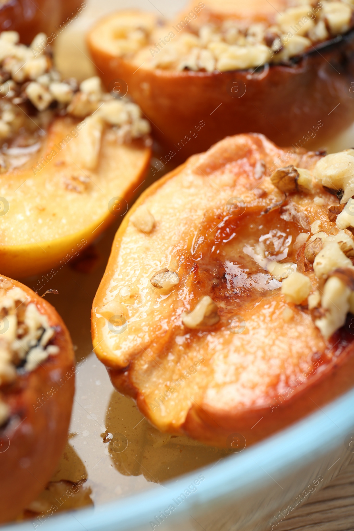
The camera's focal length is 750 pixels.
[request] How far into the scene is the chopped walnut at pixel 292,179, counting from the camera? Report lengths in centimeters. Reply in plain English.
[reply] The distance from the camera to the chopped walnut at pixel 292,179 is 20.1 cm.
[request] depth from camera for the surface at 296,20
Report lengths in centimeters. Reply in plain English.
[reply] Relative to the camera, the surface at 296,20 sits at a depth of 24.6 cm.
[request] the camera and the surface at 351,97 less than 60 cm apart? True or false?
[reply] true
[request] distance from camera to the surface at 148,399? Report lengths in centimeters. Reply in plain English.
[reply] The distance between the lens and the surface at 148,399 is 18.6 cm.
